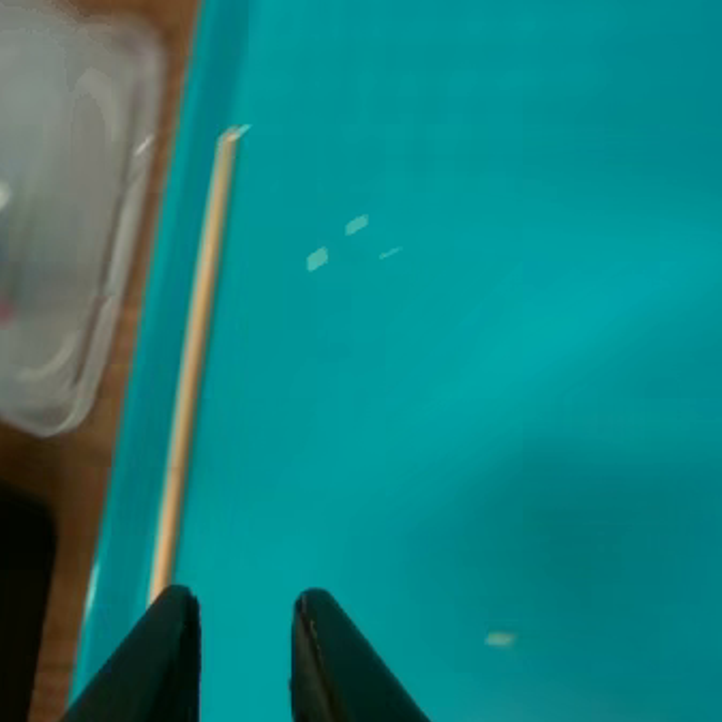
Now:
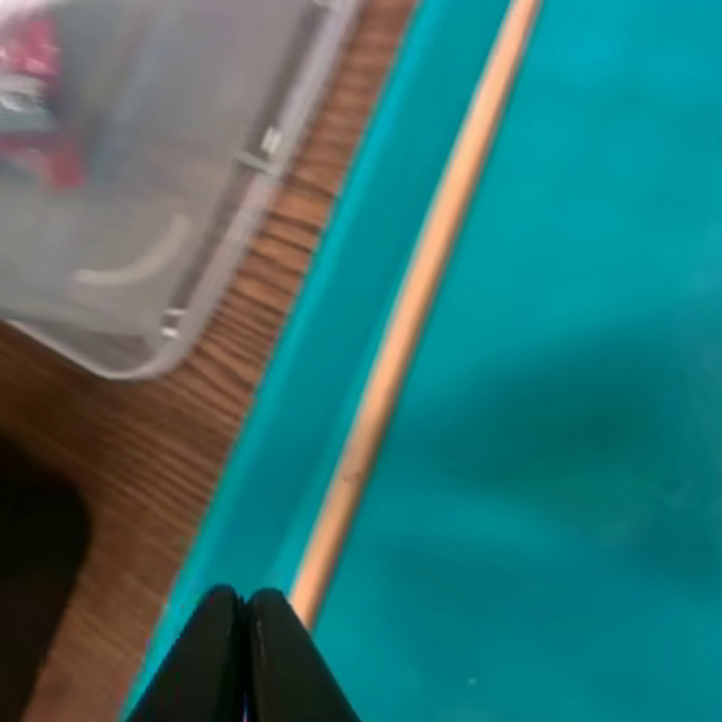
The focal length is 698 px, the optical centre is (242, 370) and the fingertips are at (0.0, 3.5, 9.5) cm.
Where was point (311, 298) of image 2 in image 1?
[138, 371]
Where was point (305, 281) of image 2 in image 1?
[133, 360]
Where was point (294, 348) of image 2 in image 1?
[134, 402]
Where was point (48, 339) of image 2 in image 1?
[10, 418]
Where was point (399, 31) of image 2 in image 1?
[159, 204]
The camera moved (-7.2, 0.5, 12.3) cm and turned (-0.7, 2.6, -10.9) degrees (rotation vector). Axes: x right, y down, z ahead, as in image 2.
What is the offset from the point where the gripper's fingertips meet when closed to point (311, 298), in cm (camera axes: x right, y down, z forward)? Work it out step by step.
Same point in image 1: (138, 371)
Lens distortion: small
Corrected for the turn = (138, 371) rotated by (0.7, -2.6, 10.9) degrees = (108, 340)
Shift in x = 108 - 311 = -203 px
Pixels from centre = 108 - 242 = -134 px
Depth = (focal length * move right - pixels from centre * move ahead) / shift = (698 * (-7.2) - (-134) * 12.3) / (-203) = (-5025.6 - (-1648.2)) / (-203) = -3377.4 / (-203) = 16.6 cm
Right of the camera = (x - centre x) * depth / focal length = (311 - 242) * 16.6 / 698 = 1.6 cm
Down from the camera = (y - centre y) * depth / focal length = (298 - 370) * 16.6 / 698 = -1.7 cm
Offset = (right, down, depth) - fingertips = (1.6, -1.7, 16.6) - (0.0, 3.5, 9.5) = (1.6, -5.2, 7.1) cm
Is that point where the fingertips would close? no
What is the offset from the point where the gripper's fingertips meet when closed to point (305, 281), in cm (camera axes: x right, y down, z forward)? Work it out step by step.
Same point in image 1: (133, 360)
Lens distortion: small
Corrected for the turn = (133, 360) rotated by (0.7, -2.6, 10.9) degrees = (105, 328)
Shift in x = 105 - 305 = -200 px
Pixels from centre = 105 - 242 = -137 px
Depth = (focal length * move right - pixels from centre * move ahead) / shift = (698 * (-7.2) - (-137) * 12.3) / (-200) = (-5025.6 - (-1685.1)) / (-200) = -3340.5 / (-200) = 16.7 cm
Right of the camera = (x - centre x) * depth / focal length = (305 - 242) * 16.7 / 698 = 1.5 cm
Down from the camera = (y - centre y) * depth / focal length = (281 - 370) * 16.7 / 698 = -2.1 cm
Offset = (right, down, depth) - fingertips = (1.5, -2.1, 16.7) - (0.0, 3.5, 9.5) = (1.5, -5.6, 7.2) cm
Is that point where the fingertips would close? no
